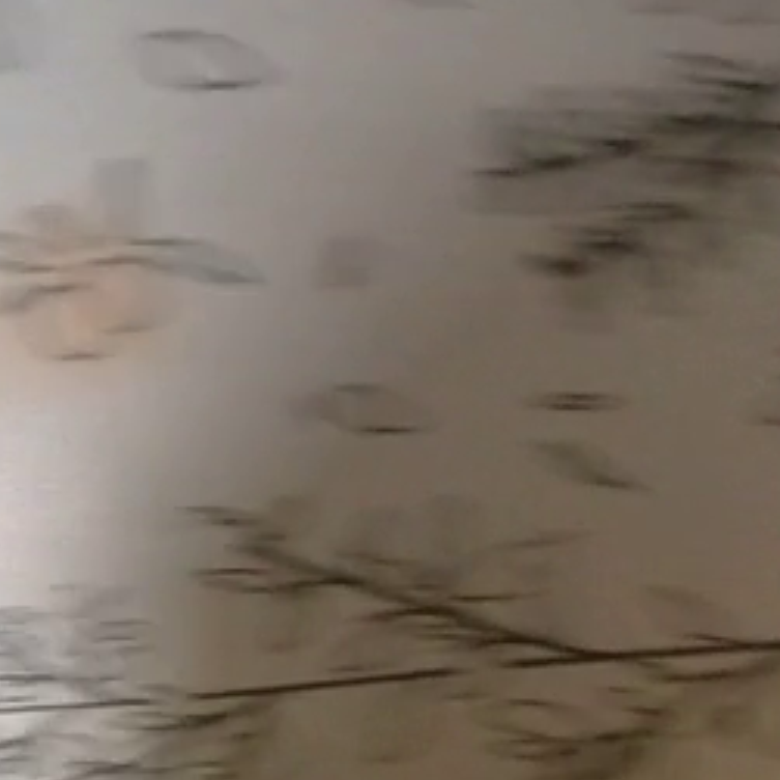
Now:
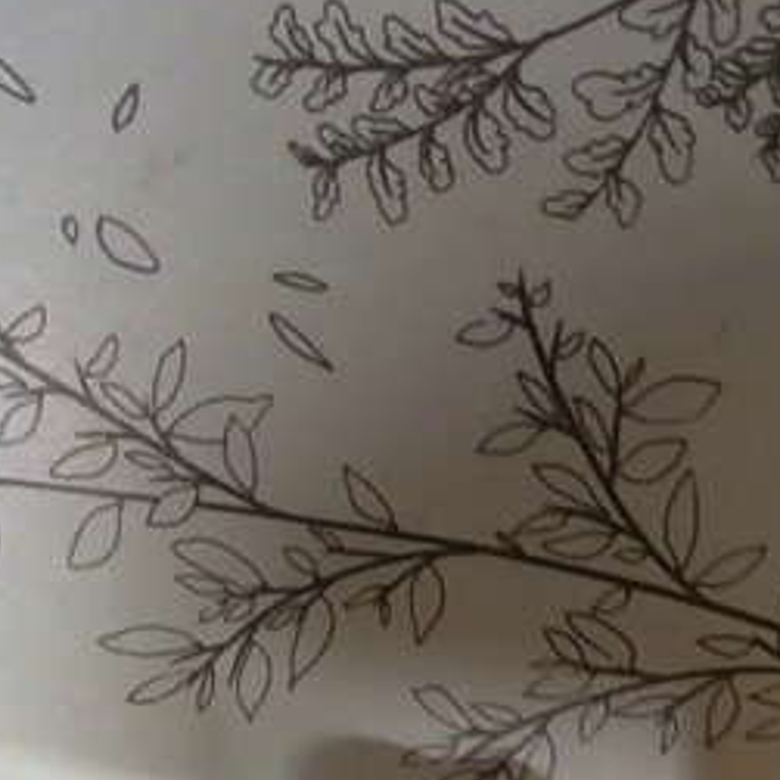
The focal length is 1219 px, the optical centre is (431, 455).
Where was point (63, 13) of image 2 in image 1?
[265, 181]
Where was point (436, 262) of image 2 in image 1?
[727, 343]
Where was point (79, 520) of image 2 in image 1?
[381, 710]
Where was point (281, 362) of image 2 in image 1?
[577, 493]
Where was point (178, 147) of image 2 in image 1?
[417, 291]
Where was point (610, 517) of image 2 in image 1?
out of view
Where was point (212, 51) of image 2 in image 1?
[435, 178]
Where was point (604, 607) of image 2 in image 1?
out of view
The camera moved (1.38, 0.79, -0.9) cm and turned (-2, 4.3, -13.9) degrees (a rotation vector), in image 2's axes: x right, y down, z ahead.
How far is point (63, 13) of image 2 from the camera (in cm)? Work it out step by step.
Match in image 1: (265, 181)
Lens distortion: small
With the camera's turn undone = (265, 181) rotated by (2, -4.3, 13.9) degrees = (247, 89)
Disparity in x = 247 - 63 = 184 px
Pixels from centre = 247 - 431 = -184 px
Depth = (focal length · move right - pixels from centre · move ahead) / disparity = (1219 · 1.38 - (-184) · (-0.9)) / 184 = (1682.22 - 165.6) / 184 = 1516.62 / 184 = 8.2 cm
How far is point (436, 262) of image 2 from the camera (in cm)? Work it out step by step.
Match in image 1: (727, 343)
Lens distortion: small
With the camera's turn undone = (727, 343) rotated by (2, -4.3, 13.9) degrees = (656, 365)
Disparity in x = 656 - 436 = 220 px
Pixels from centre = 656 - 431 = 225 px
Depth = (focal length · move right - pixels from centre · move ahead) / disparity = (1219 · 1.38 - 225 · (-0.9)) / 220 = (1682.22 - (-202.5)) / 220 = 1884.72 / 220 = 8.6 cm
